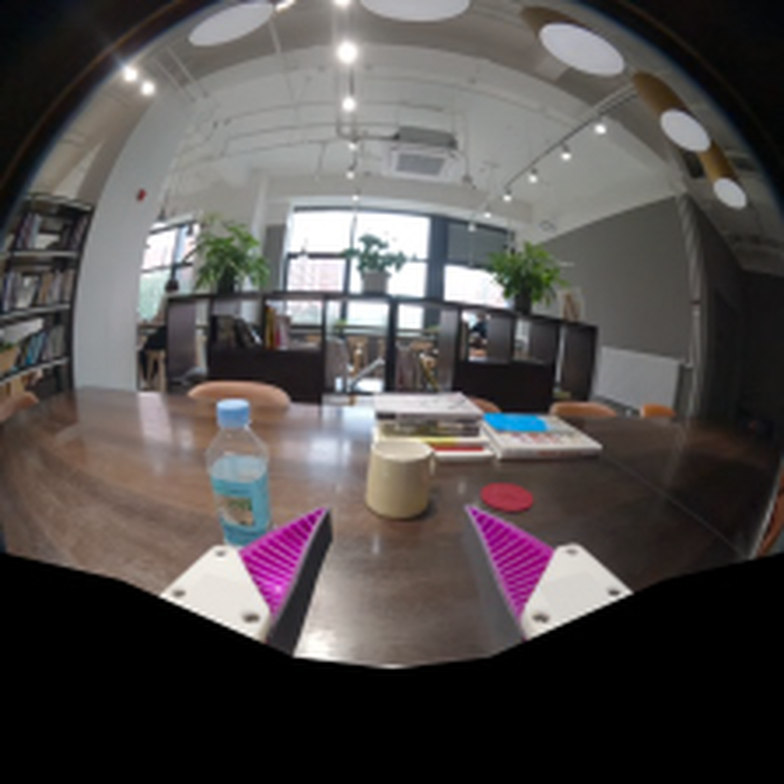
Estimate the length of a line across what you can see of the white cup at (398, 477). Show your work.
True span ≈ 7.8 cm
Opposite edges: (368, 474), (427, 481)
Span in the image = sqrt((427 - 368)^2 + (481 - 474)^2) = 59 px
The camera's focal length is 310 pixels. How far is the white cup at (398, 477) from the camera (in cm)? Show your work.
Depth = focal length * true span / span in the image = 310 * 7.8 / 59 = 41.0 cm
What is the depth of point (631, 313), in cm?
307.3
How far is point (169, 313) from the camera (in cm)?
158.2
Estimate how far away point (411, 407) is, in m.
0.673
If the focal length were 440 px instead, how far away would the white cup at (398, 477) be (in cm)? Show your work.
Depth = focal length * true span / span in the image = 440 * 7.8 / 59 = 58.2 cm
